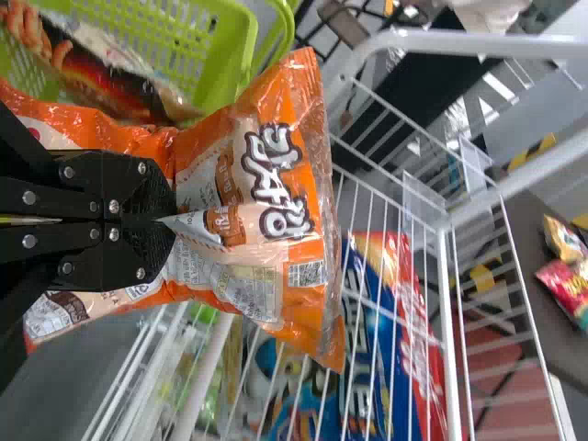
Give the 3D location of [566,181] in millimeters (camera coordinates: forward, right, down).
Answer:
(1614, 1208, -167)

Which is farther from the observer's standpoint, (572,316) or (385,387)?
(572,316)

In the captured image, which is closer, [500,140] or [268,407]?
[268,407]

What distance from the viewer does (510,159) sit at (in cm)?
213.9

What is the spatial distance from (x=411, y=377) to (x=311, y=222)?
0.945 ft

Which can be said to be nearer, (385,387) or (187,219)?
(187,219)

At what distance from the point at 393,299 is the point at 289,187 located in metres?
0.303

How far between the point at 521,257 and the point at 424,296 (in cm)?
77.0

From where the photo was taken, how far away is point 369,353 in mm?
388

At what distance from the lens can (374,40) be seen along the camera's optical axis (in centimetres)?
35.4

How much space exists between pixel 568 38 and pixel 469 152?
72.39 inches

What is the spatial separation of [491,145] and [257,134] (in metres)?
2.613

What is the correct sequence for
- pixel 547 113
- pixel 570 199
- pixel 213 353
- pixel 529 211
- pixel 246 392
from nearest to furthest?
pixel 213 353
pixel 246 392
pixel 529 211
pixel 570 199
pixel 547 113

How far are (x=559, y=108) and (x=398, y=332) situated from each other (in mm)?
2089

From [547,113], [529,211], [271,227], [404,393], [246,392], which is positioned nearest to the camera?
[271,227]

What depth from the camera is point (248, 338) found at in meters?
0.494

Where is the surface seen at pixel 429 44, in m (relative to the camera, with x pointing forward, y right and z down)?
(0.344, 0.126, -0.167)

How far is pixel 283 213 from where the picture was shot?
0.518 ft

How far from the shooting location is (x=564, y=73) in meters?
1.896

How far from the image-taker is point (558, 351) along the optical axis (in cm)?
87.2

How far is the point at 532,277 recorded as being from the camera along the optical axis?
1.005 m

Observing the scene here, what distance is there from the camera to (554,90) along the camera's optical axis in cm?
196.1

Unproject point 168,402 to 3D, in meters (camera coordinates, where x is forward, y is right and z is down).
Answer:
(0.701, -0.252, 0.361)
